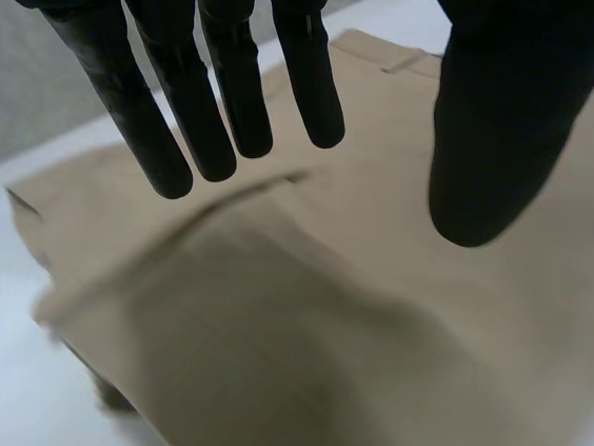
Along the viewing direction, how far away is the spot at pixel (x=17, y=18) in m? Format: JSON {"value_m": 0.606}
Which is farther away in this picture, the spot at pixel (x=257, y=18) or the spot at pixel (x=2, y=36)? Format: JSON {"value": "spot at pixel (x=257, y=18)"}
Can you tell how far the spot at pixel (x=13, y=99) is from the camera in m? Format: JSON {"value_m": 0.639}
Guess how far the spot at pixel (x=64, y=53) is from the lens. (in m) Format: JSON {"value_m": 0.655}
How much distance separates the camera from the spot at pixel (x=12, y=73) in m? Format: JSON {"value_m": 0.627}
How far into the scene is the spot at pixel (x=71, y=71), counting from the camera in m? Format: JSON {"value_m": 0.668}
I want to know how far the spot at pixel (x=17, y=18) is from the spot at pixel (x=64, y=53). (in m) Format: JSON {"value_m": 0.073}
